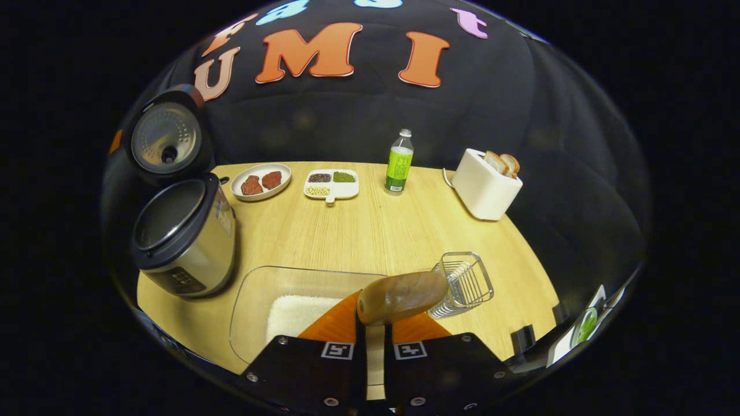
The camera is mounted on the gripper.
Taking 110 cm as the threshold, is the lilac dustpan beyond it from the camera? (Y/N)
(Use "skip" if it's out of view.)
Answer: skip
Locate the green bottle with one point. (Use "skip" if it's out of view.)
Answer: <399, 162>
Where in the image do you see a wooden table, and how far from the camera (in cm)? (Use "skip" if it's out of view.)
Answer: <370, 226>, 43.3 cm
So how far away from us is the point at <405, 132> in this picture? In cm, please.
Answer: 43.2 cm
